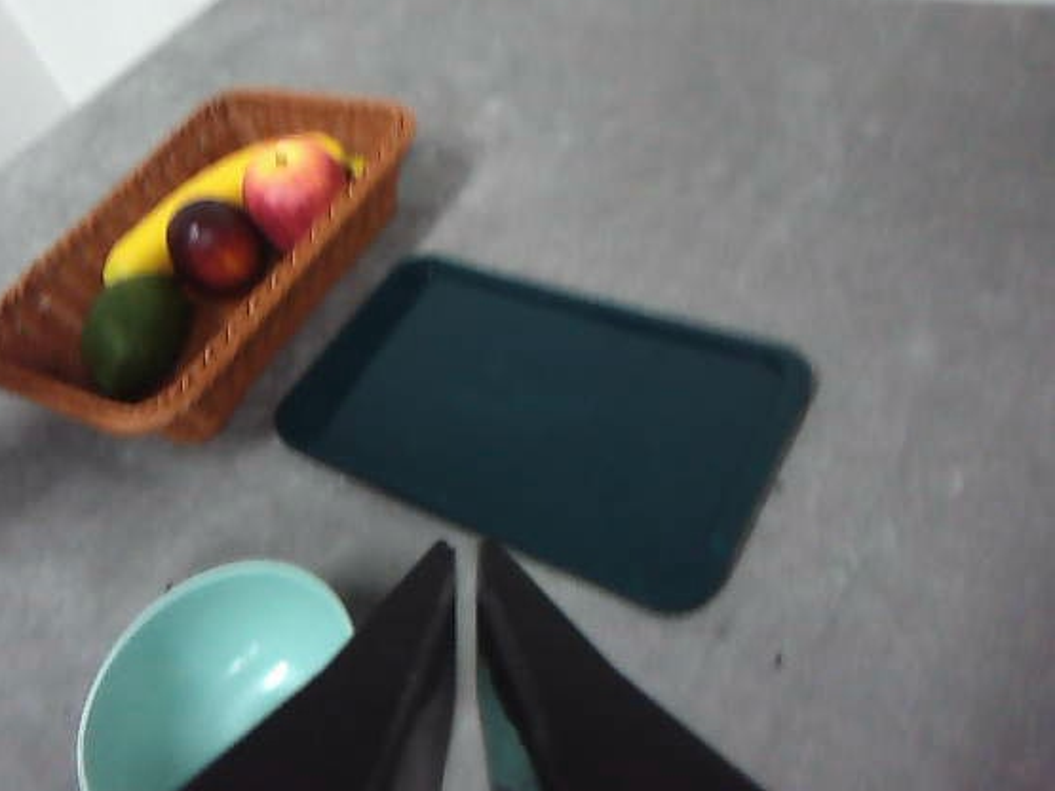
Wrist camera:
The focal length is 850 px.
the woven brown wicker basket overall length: 11.7 inches
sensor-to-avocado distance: 20.5 inches
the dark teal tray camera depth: 17.5 inches
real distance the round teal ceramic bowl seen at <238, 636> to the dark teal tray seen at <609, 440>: 8.1 inches
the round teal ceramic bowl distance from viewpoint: 15.5 inches
